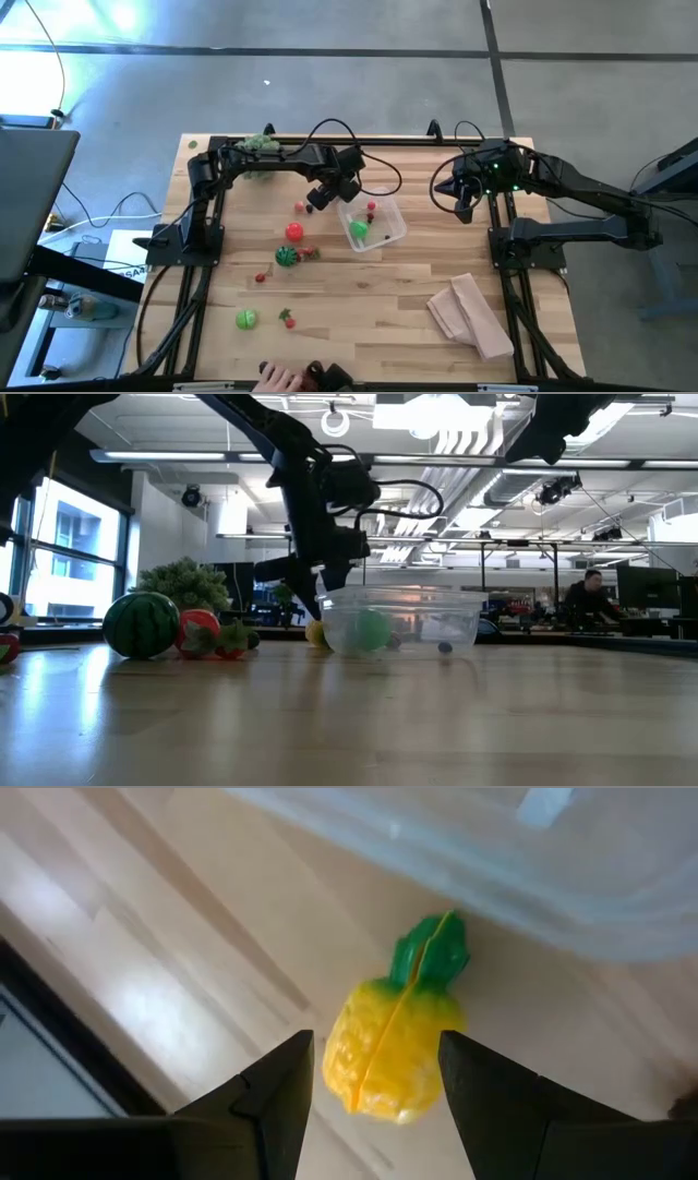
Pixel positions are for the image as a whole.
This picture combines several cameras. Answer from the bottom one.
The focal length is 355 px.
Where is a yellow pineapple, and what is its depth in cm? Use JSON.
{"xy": [395, 1041], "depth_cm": 11.4}
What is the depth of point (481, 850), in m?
0.124
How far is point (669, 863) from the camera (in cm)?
10.9
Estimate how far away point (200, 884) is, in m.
0.167
